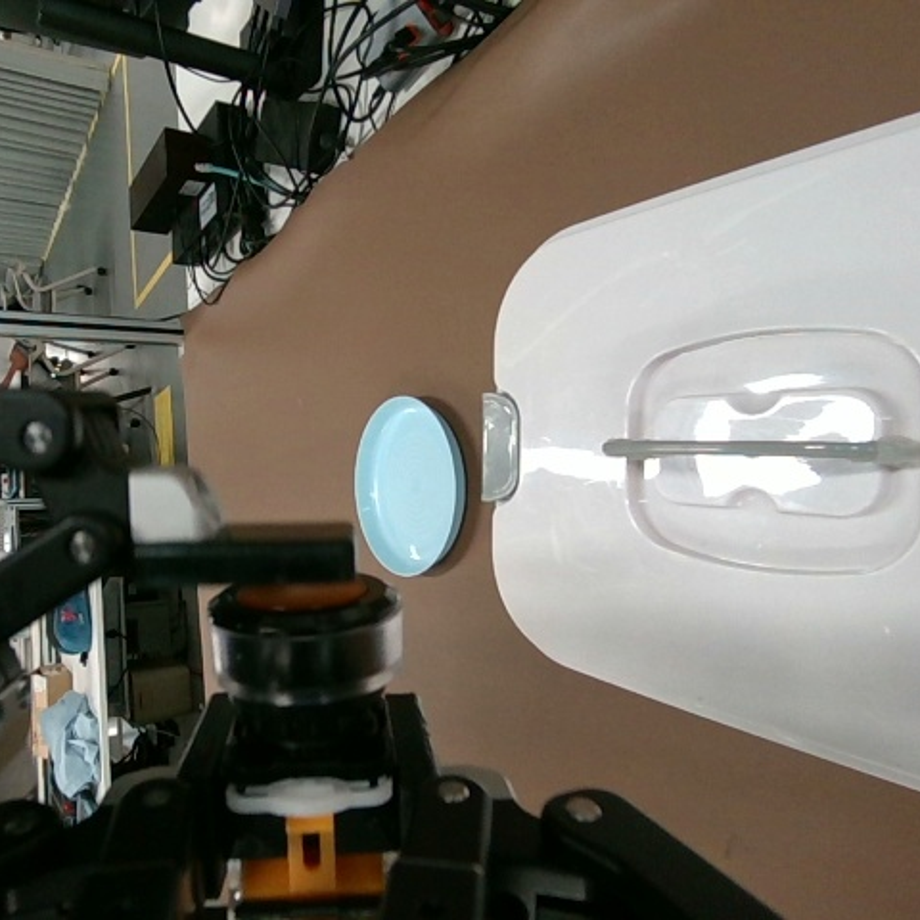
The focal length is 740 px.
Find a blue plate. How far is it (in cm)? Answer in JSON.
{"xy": [409, 459], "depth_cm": 74.8}
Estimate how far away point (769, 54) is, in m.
0.445
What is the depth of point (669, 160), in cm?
50.6
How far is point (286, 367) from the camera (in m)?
1.028
